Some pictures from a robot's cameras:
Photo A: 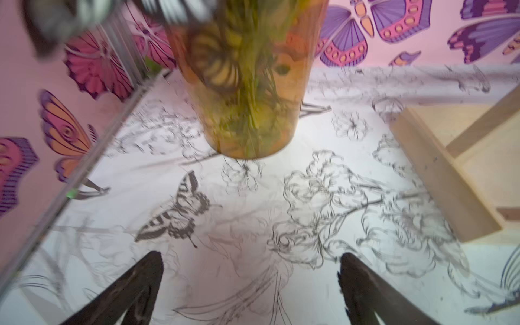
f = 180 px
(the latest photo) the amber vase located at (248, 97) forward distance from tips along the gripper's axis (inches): 4.8
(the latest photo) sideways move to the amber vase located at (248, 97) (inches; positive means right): -0.1
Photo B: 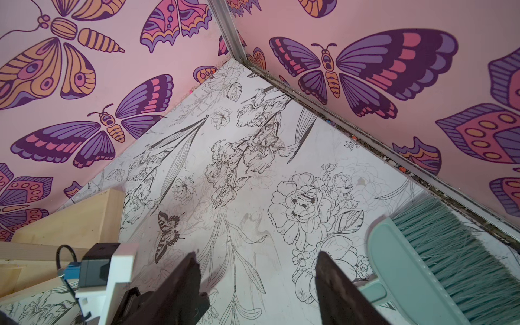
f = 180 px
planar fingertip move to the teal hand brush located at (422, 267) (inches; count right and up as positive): [7.5, -4.3]
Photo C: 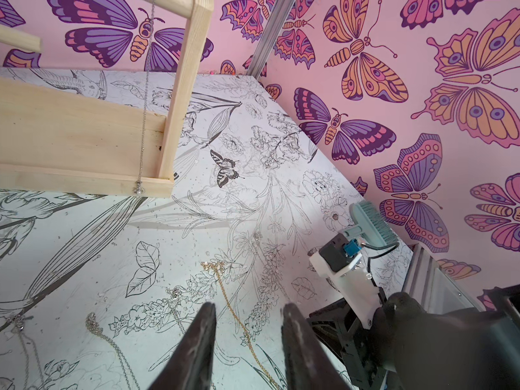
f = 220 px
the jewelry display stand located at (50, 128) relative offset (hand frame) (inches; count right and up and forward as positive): [-11.7, 0.7, 10.5]
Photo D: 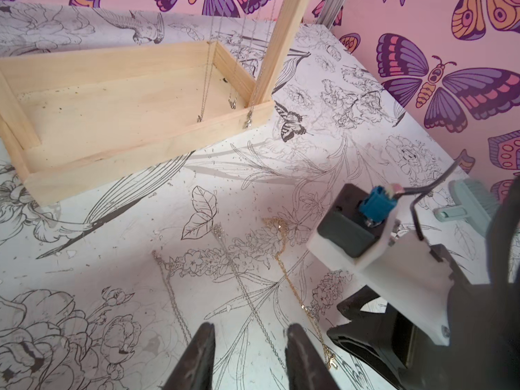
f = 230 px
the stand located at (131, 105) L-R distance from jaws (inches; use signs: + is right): -6.2
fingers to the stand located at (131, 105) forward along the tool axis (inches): 10.6
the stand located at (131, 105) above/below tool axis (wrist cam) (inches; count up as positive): 2.3
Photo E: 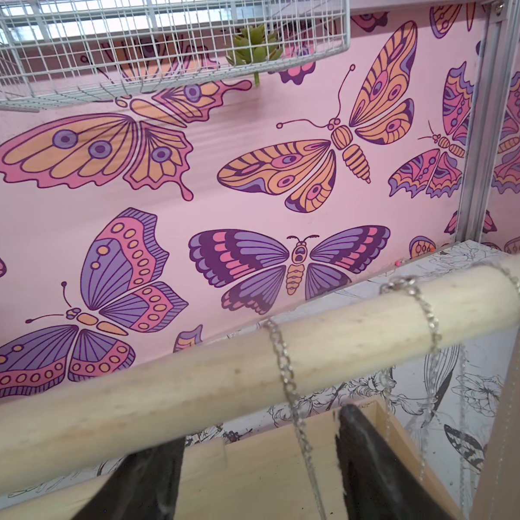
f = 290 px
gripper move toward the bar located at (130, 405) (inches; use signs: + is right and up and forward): [-1.2, 1.2, -0.7]
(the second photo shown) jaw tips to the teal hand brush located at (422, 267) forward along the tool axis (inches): 2.9
